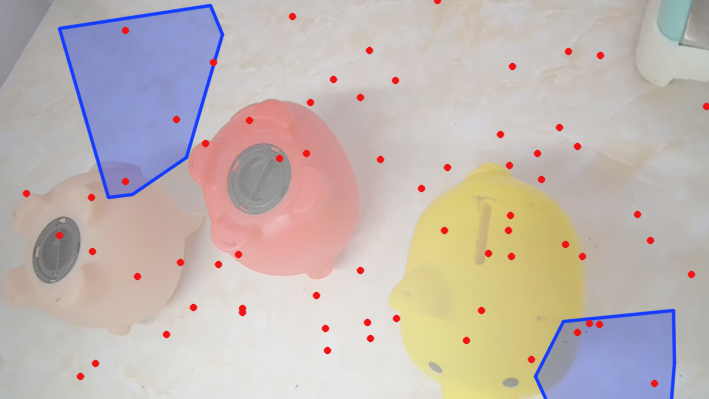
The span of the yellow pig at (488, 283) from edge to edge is 10 cm.
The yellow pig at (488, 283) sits 21 cm from the camera.
